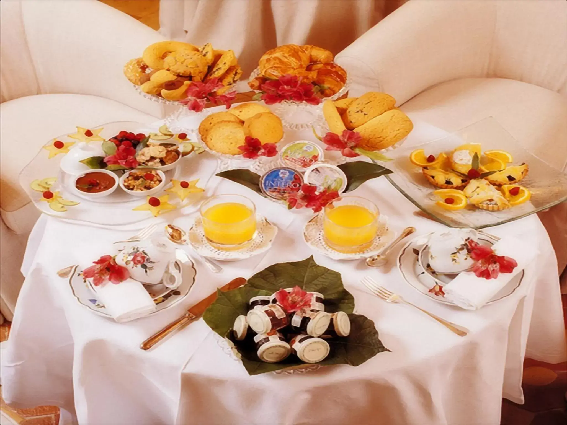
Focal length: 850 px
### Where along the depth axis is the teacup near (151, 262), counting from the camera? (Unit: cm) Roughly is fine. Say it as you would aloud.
One hundred thirty centimetres.

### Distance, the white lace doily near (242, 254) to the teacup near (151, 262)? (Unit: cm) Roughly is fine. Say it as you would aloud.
Sixteen centimetres.

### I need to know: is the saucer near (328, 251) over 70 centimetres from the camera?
Yep.

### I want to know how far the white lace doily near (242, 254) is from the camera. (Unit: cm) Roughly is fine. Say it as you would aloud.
One hundred thirty-nine centimetres.

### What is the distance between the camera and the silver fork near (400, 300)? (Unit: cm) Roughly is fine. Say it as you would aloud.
One hundred thirty-two centimetres.

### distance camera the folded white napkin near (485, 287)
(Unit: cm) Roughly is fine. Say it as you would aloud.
One hundred twenty-nine centimetres.

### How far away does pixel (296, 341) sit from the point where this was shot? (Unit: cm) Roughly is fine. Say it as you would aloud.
One hundred twenty-one centimetres.

